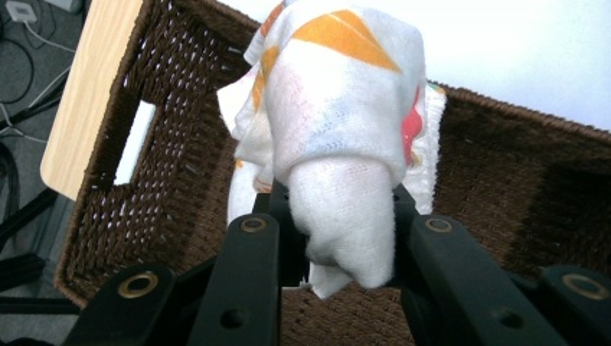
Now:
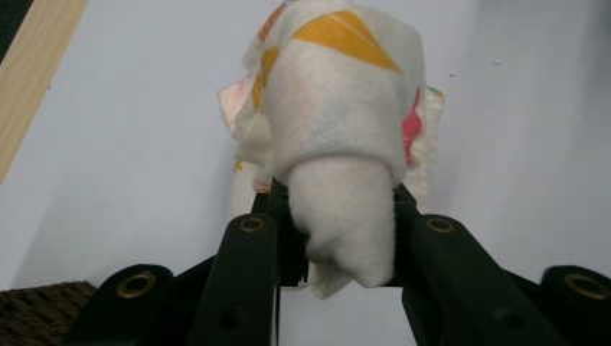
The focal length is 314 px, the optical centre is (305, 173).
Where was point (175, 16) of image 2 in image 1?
out of view
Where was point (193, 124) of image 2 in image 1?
out of view
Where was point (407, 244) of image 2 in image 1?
on the gripper
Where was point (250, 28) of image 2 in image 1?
out of view
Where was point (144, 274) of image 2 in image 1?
on the gripper
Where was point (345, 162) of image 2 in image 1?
moved
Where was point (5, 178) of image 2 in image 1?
out of view
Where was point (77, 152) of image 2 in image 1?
out of view
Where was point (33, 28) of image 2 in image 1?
out of view
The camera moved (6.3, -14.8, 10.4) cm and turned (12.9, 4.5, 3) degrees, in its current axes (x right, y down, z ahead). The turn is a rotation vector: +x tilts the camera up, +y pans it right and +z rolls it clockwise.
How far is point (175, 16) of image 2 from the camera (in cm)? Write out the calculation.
Match in image 1: out of view, so can't triangulate
Depth ≈ 28.7 cm
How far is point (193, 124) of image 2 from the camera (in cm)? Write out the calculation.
Match in image 1: out of view, so can't triangulate
Depth ≈ 26.3 cm
